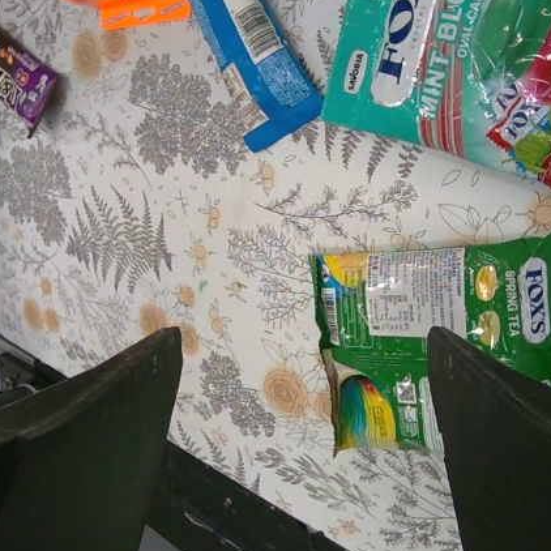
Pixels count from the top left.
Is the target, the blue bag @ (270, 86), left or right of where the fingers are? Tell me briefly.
The blue bag @ (270, 86) is positioned to the gripper's left.

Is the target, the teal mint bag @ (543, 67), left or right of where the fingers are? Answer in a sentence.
The teal mint bag @ (543, 67) is positioned to the gripper's right.

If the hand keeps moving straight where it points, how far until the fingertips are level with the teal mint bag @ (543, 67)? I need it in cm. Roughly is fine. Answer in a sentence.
The axial distance from the jaws to the teal mint bag @ (543, 67) is 13 centimetres.

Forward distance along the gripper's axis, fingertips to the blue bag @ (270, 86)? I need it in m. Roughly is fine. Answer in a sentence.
Ignoring sideways offset, the blue bag @ (270, 86) is ahead of the fingertips along the tool axis by 0.21 metres.

